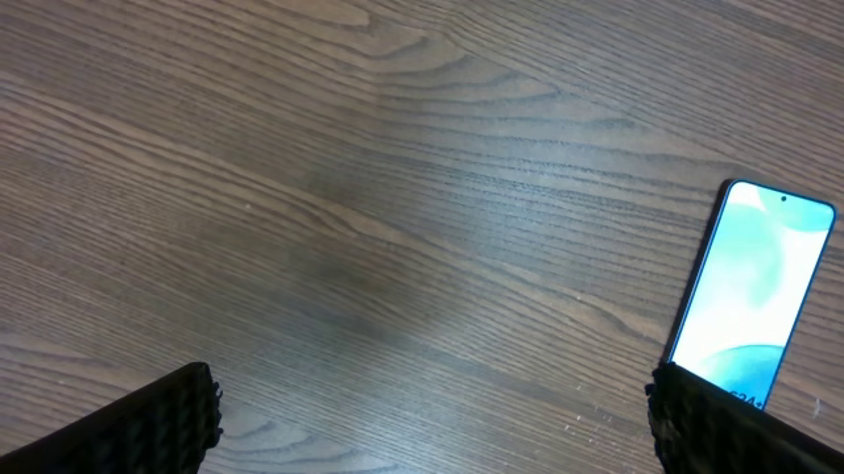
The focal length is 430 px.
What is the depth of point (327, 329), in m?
0.297
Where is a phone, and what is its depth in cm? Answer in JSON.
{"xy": [769, 231], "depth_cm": 28.2}
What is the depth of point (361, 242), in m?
0.290
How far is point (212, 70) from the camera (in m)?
0.277
